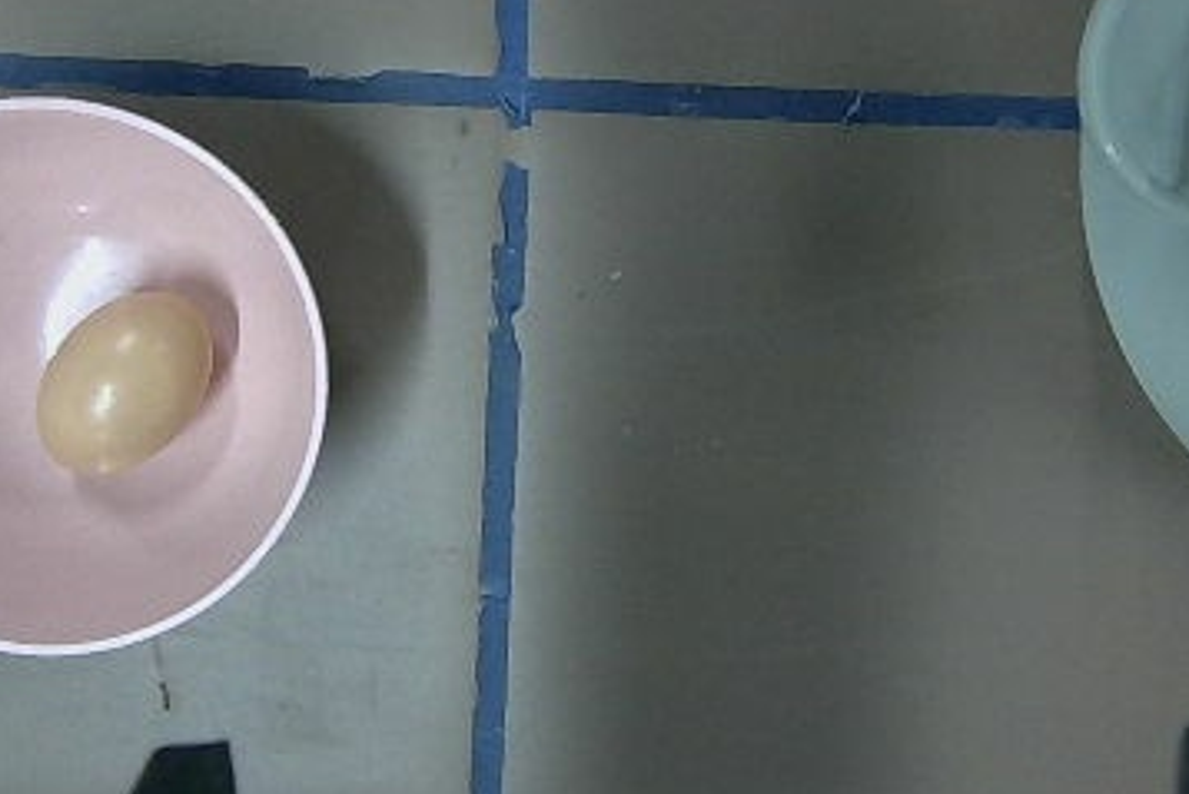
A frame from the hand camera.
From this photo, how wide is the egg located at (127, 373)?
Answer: about 5.7 centimeters
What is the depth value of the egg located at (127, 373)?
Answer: about 43.9 centimeters
